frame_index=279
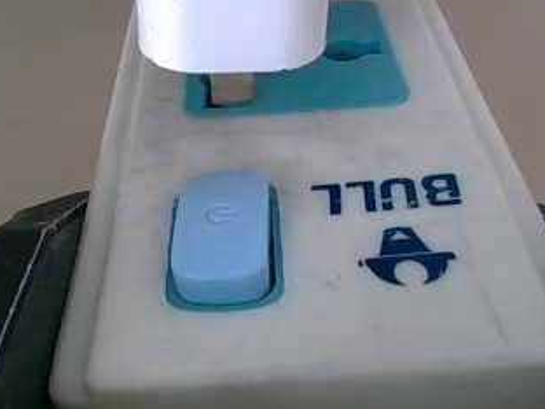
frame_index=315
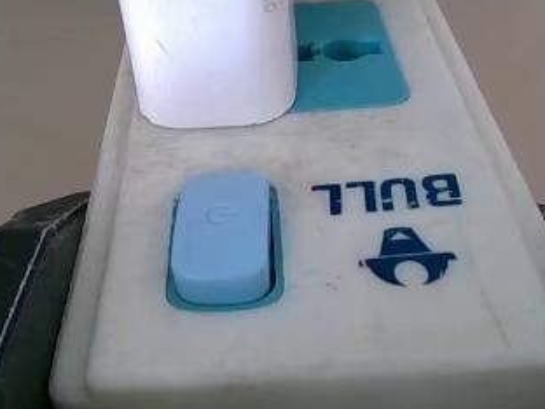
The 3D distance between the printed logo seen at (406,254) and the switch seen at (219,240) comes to 0.02 m.
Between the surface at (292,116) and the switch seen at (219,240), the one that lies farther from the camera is the surface at (292,116).
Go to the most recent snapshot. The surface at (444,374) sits 0.07 m from the camera.
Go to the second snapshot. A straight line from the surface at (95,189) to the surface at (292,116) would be 0.03 m long.
